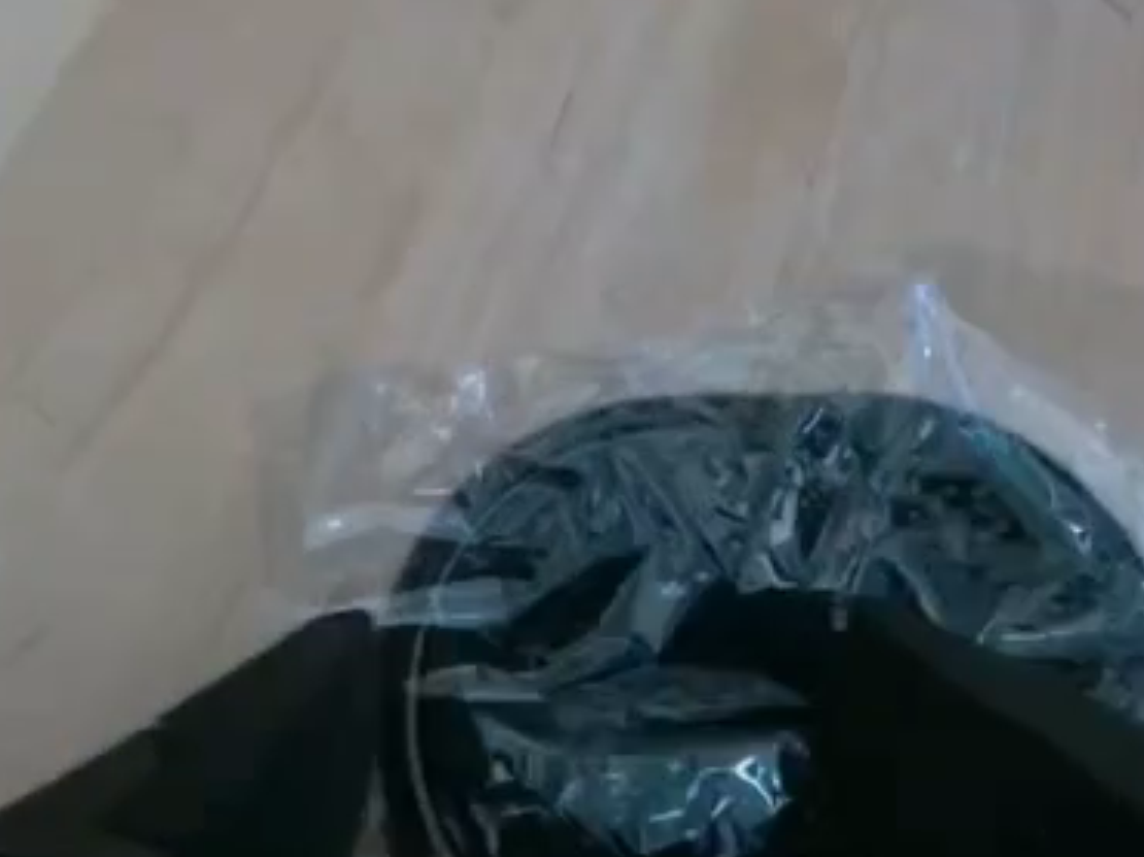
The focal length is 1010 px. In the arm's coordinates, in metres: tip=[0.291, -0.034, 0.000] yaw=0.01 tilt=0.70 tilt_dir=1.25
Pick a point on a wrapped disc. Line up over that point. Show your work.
Wrapped disc: pixel (796, 697)
Where the gripper would land: (601, 630)
Error right in the picture ≈ 0.017 m
Error up in the picture ≈ -0.008 m
Picture right, in the arm's axes = (cos(yaw), sin(yaw)) = (cos(0.01), sin(0.01)) = (1.000, 0.010)
Picture up, in the arm's axes = (-sin(yaw), cos(yaw)) = (-0.010, 1.000)
Move = error right × picture right + error up × picture up = 0.017 × (1.000, 0.010) + (-0.008) × (-0.010, 1.000) = (0.017, -0.008) m
Target = tip + move = (0.291, -0.034) + (0.017, -0.008) = (0.308, -0.042) m
Length of the move = √(0.017² + (-0.008)²) = 0.019 m
Lined up before moving (within 0.02 m)? 0.019 < 0.02, so yes
